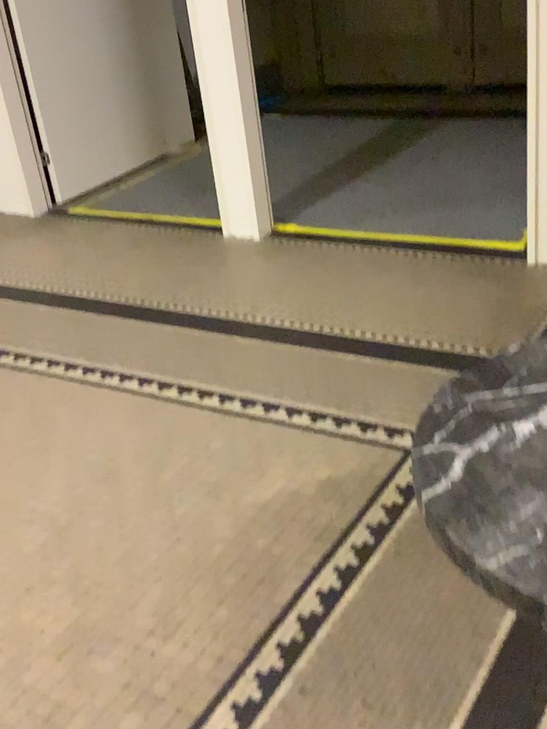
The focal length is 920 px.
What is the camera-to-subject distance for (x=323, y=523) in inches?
85.2

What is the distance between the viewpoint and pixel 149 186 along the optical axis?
492 centimetres

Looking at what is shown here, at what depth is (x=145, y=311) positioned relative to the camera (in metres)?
3.38

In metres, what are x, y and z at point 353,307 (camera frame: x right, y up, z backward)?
(0.28, 0.20, -3.21)

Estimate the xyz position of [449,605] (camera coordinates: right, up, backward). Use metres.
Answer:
(0.35, -0.49, -1.86)

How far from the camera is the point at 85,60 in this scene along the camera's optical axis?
15.9 ft

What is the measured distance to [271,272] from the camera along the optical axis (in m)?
3.58

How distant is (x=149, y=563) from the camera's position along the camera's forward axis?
212cm

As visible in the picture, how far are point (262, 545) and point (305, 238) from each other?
1975 mm

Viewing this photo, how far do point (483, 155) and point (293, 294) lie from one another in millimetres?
1785

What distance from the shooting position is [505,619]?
1842 mm

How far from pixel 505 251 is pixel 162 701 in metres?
2.27

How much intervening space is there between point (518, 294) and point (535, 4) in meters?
0.96

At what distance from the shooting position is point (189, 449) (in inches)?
99.6

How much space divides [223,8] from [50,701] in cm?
280

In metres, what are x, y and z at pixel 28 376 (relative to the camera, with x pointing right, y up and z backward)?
(-0.80, -0.04, -3.04)

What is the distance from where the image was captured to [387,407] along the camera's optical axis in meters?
2.58

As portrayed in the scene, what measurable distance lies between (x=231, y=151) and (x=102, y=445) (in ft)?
5.69
